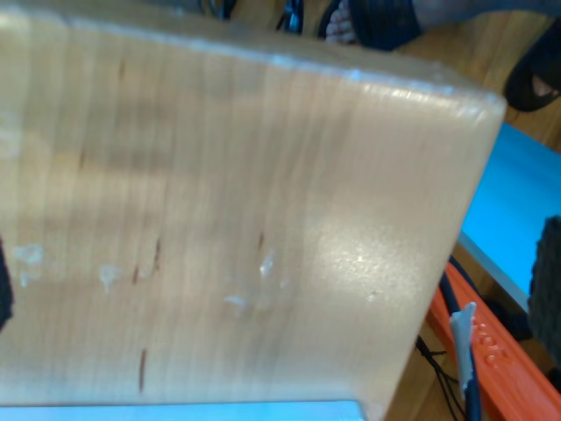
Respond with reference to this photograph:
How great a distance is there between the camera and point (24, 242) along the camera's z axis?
0.139m

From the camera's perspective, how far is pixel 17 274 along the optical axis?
14.3 centimetres

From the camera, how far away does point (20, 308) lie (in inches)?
5.79

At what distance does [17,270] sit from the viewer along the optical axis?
0.142 metres
